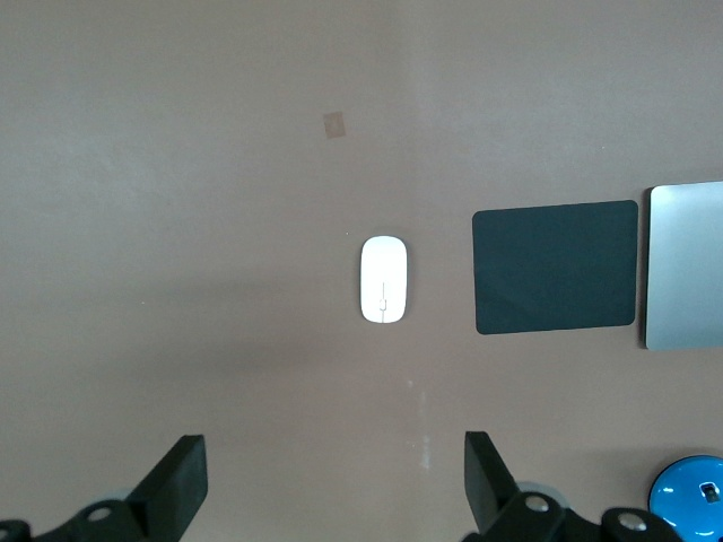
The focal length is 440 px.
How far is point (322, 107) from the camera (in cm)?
53.2
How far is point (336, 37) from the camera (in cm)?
51.7
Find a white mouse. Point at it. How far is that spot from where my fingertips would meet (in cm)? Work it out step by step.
Where the fingertips would meet: pixel (337, 441), depth ≈ 16.4 cm
White mouse: pixel (382, 253), depth ≈ 55.6 cm
Forward = object depth − fingertip depth = 55.6 − 16.4 = 39.2 cm
Right of the fingertips ≈ 3.2 cm
Down from the fingertips ≈ -9.1 cm
Total distance = √(forward² + right² + down²) = √(39.2² + 3.2² + (-9.1)²) = 40.4 cm
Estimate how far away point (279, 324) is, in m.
0.585
